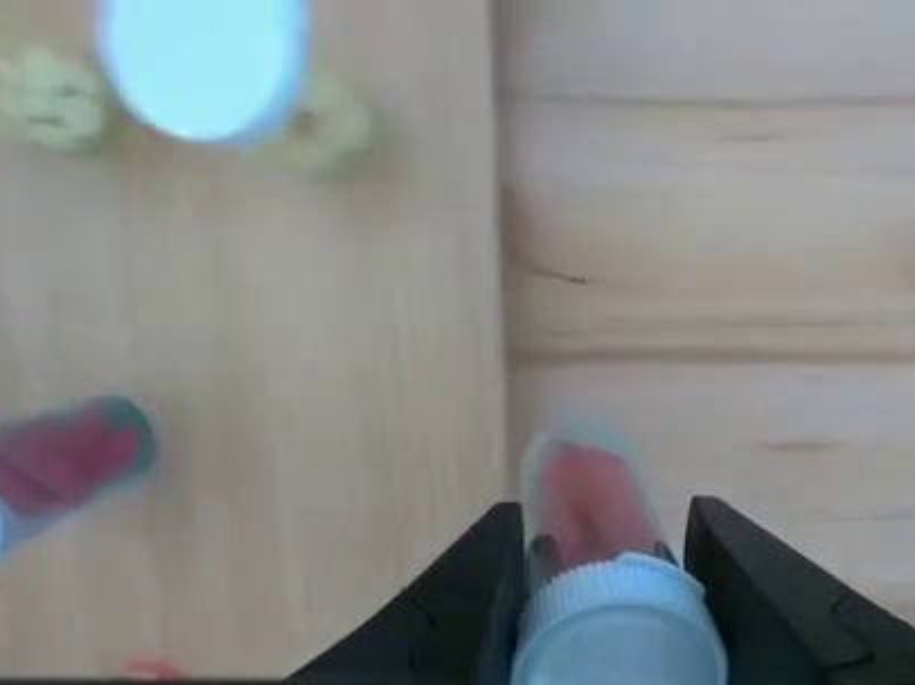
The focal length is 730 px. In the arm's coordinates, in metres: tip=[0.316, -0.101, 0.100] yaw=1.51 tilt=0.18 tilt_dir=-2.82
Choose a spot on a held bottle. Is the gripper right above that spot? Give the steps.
Held bottle: at (605, 607)
Going straight down, the gripper lands at: (593, 532)
Gap right in the picture ≈ 0.001 m
Gap up in the picture ≈ 0.003 m
Picture right, in the arm's axes = (cos(yaw), sin(yaw)) = (cos(1.51), sin(1.51)) = (0.061, 0.998)
Picture up, in the arm's axes = (-sin(yaw), cos(yaw)) = (-0.998, 0.061)
Move = gap right × picture right + gap up × picture up = 0.001 × (0.061, 0.998) + 0.003 × (-0.998, 0.061) = (-0.003, 0.001) m
Goal = tip + move = (0.316, -0.101) + (-0.003, 0.001) = (0.313, -0.100) m
Distance to move = √((-0.003)² + 0.001²) = 0.003 m
Lined up (within 0.02 m)? 0.003 < 0.02, so yes
